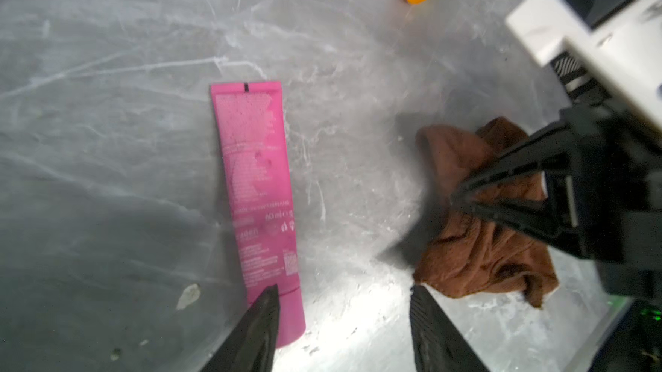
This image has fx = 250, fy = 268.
Question: Horizontally in the frame, is the pink toothpaste tube located at [256, 178] to the right or left of the hand? Return JSON.
Answer: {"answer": "left"}

Question: relative to the brown cloth located at [485, 253], is the pink toothpaste tube located at [256, 178] left or right in the picture? Return JSON.
Answer: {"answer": "left"}

